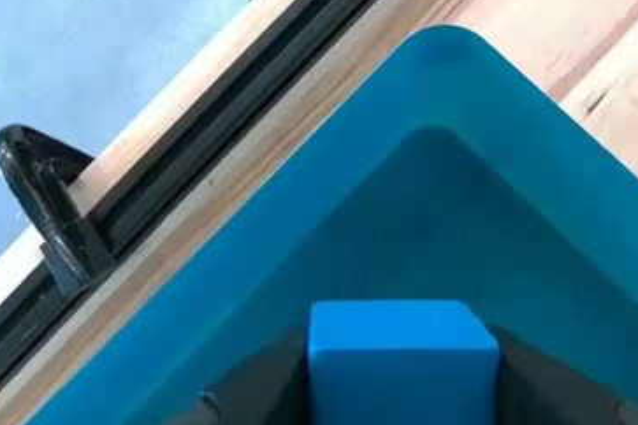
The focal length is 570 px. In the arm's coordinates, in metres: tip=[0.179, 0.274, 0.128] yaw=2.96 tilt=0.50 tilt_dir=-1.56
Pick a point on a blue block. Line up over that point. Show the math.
Blue block: at (401, 394)
Going straight down, the gripper lands at: (400, 353)
Error right in the picture ≈ 0.000 m
Error up in the picture ≈ -0.005 m
Picture right, in the arm's axes = (cos(yaw), sin(yaw)) = (cos(2.96), sin(2.96)) = (-0.984, 0.181)
Picture up, in the arm's axes = (-sin(yaw), cos(yaw)) = (-0.181, -0.984)
Move = error right × picture right + error up × picture up = 0.000 × (-0.984, 0.181) + (-0.005) × (-0.181, -0.984) = (0.001, 0.005) m
Goal = tip + move = (0.179, 0.274) + (0.001, 0.005) = (0.180, 0.279) m
Length of the move = √(0.001² + 0.005²) = 0.005 m
Lined up to begin with (within 0.02 m)? 0.005 < 0.02, so yes
